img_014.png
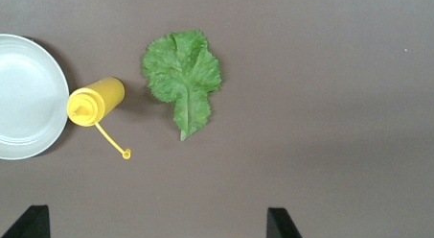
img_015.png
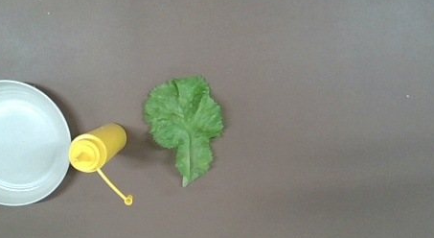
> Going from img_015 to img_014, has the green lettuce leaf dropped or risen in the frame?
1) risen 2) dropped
1) risen
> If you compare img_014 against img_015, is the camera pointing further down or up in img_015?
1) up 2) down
1) up
